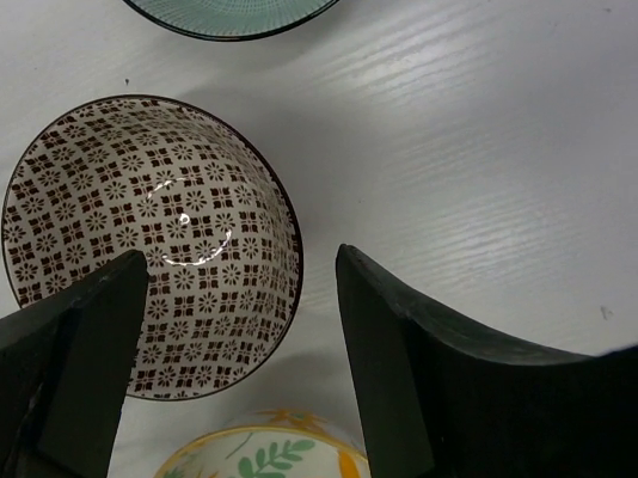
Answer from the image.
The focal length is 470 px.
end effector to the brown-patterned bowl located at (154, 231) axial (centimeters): 5.1
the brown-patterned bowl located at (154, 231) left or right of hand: left
